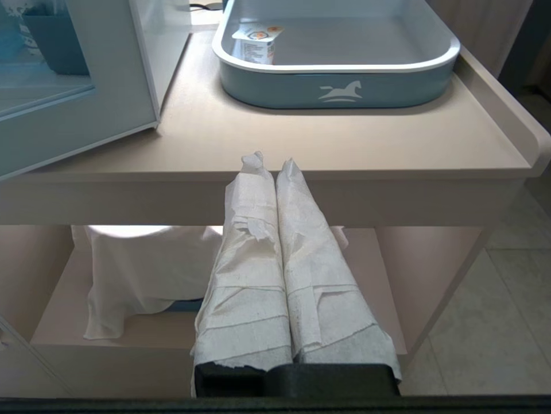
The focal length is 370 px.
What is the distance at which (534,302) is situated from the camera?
137.9 cm

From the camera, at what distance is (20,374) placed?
2.969 feet

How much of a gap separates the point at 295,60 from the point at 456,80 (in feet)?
0.82

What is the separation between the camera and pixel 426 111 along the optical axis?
1.714 ft

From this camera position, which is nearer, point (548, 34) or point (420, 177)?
point (420, 177)

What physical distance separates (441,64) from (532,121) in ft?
0.42

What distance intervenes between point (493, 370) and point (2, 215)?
1.37m

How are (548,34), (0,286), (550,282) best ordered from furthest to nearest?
(548,34) → (550,282) → (0,286)

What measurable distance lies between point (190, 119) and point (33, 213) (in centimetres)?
24.7

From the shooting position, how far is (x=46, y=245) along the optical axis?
2.781ft

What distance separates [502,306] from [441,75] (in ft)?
3.74

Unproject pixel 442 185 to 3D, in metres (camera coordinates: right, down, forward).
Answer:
(0.197, -0.026, 0.460)

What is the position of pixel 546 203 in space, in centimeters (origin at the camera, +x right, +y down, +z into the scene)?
(114.9, -1.3, 169.0)

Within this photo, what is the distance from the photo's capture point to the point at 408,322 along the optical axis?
79.9 cm

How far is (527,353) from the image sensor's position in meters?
1.25

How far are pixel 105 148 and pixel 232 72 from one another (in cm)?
20.0

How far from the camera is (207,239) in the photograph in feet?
2.32

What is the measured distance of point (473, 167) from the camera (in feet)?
1.46

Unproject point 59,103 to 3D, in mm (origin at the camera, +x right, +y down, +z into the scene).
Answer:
(-247, -119, 403)

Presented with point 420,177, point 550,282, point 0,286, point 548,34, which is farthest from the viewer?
point 548,34

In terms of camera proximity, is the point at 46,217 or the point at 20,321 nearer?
the point at 46,217

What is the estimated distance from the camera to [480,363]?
122.0 centimetres
